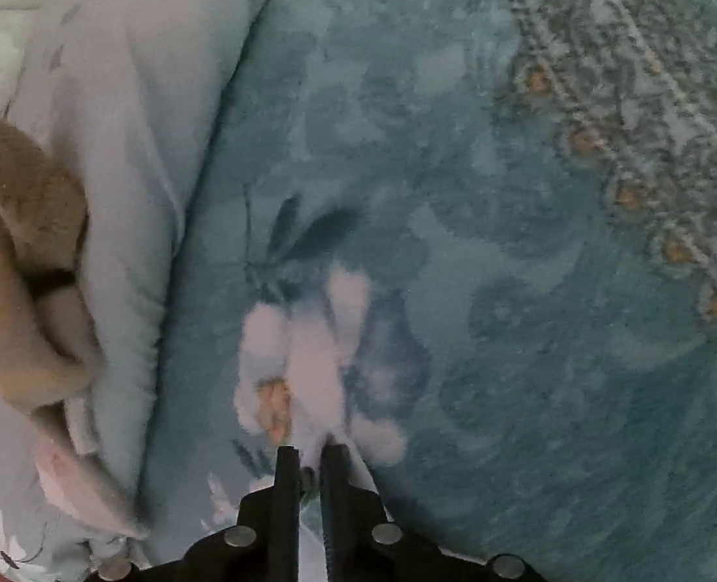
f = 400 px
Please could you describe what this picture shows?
The picture shows a dark gripper at the bottom over a blue-green floral fabric, with pale bedding and brown and tan cloth on the left and a grey patterned band with orange spots at the upper right.
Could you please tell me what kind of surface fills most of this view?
Most of the view is a soft, blue-green fabric with a flower pattern, which looks like a blanket or bedspread.
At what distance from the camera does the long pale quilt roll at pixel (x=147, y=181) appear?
about 14.4 cm
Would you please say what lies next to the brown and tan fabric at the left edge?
A long, pale, puffy piece of bedding lies just to the right of the brown and tan fabric.
